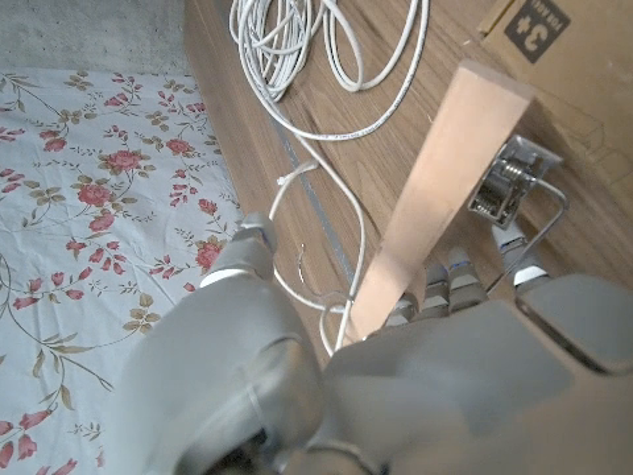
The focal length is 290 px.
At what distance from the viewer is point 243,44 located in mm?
503

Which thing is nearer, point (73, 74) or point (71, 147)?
point (71, 147)

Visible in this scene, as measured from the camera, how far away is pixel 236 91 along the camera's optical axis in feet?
2.008

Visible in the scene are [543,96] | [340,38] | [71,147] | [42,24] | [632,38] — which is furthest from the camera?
[42,24]

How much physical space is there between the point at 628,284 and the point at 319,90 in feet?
1.097

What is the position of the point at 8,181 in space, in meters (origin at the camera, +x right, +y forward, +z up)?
(-0.549, 0.596, 0.092)

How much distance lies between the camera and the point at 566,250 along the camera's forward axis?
6.49 inches

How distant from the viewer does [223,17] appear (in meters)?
0.607

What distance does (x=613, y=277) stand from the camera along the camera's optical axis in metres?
0.147

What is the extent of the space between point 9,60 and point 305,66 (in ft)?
2.854

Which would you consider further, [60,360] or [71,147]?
[71,147]

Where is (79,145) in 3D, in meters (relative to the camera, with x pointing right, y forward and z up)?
(-0.495, 0.686, 0.177)

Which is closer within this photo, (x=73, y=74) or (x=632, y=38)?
(x=632, y=38)

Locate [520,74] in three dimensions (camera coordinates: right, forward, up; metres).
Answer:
(0.090, 0.121, 0.066)

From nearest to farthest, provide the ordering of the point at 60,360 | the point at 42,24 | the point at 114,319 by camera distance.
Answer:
the point at 60,360
the point at 114,319
the point at 42,24

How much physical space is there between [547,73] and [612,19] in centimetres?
2.2

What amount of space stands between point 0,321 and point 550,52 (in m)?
0.678

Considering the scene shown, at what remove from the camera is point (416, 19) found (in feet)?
0.772

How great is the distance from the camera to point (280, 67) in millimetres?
417

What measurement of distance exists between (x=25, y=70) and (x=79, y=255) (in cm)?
48.6

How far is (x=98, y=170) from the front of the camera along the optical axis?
666 mm

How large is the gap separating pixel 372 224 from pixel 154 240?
18.93 inches

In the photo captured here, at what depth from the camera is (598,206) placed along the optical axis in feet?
0.490
